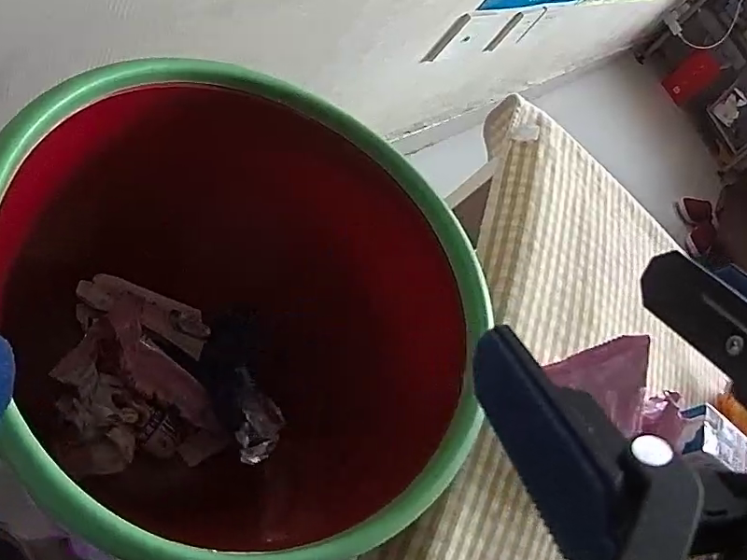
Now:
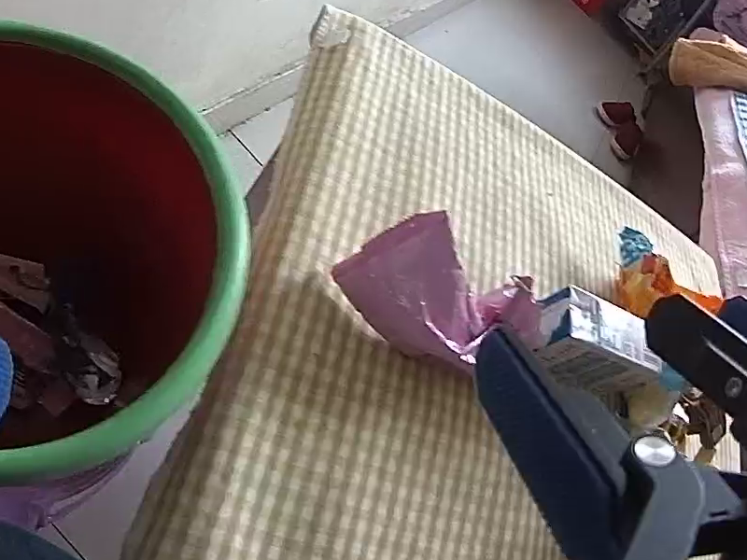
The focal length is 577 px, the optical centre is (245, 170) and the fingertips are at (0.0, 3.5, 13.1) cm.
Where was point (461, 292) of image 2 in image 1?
[638, 407]
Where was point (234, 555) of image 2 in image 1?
out of view
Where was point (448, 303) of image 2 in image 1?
[629, 416]
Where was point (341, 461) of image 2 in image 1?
[520, 550]
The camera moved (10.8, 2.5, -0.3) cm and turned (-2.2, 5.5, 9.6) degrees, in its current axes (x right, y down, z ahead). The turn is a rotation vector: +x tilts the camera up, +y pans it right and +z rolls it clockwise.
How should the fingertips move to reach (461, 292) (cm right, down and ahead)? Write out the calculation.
Match in image 1: (638, 407)
Lens distortion: too large to triangulate
Depth ≈ 28.8 cm
Right of the camera ≈ 11.5 cm
Down from the camera ≈ 6.5 cm
From the fingertips = (right, down, depth) - fingertips = (11.5, 6.5, 28.8) - (0.0, 3.5, 13.1) = (11.5, 3.0, 15.7) cm
Would the fingertips close on that exact spot? no
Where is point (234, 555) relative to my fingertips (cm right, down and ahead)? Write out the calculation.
Match in image 1: out of view, so can't triangulate
Depth ≈ 21.4 cm
Right of the camera ≈ -0.5 cm
Down from the camera ≈ 17.1 cm
From the fingertips = (right, down, depth) - fingertips = (-0.5, 17.1, 21.4) - (0.0, 3.5, 13.1) = (-0.5, 13.6, 8.3) cm
Would the fingertips close on that exact spot? no
